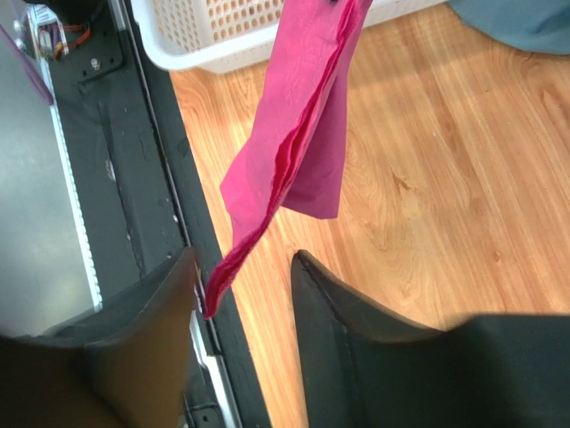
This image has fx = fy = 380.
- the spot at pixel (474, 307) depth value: 387 millimetres
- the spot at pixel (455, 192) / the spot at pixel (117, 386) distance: 395 millimetres
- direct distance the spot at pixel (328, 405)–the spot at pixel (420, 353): 46 millimetres
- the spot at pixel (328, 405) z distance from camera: 84 millimetres
